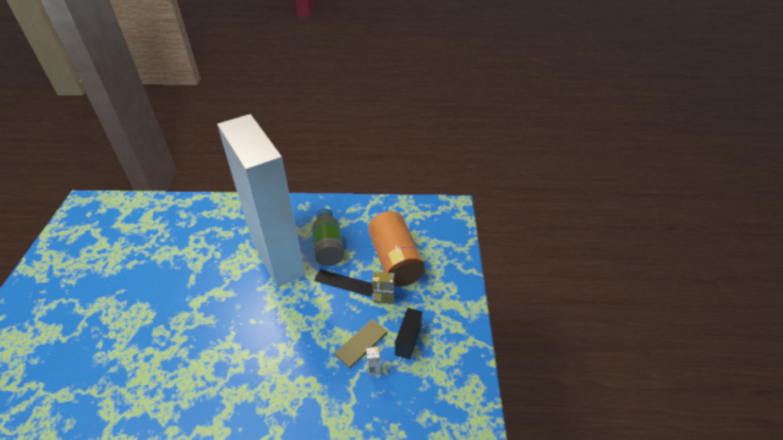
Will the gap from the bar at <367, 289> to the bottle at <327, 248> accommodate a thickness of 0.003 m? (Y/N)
Y
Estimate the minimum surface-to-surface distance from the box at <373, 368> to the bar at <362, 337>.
0.016 m
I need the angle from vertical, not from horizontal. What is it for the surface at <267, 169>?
1°
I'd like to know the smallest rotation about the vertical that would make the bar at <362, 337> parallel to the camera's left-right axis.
48°
